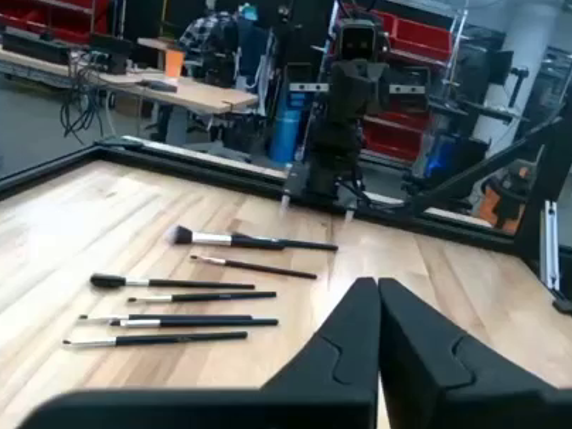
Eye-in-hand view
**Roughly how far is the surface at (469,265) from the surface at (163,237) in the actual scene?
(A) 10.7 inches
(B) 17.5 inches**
(B)

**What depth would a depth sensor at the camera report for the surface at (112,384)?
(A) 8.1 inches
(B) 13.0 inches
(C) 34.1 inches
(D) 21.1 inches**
(B)

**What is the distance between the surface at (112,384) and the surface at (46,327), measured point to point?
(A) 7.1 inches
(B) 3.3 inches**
(B)

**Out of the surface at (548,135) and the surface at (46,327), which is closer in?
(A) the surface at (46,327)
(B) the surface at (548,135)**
(A)

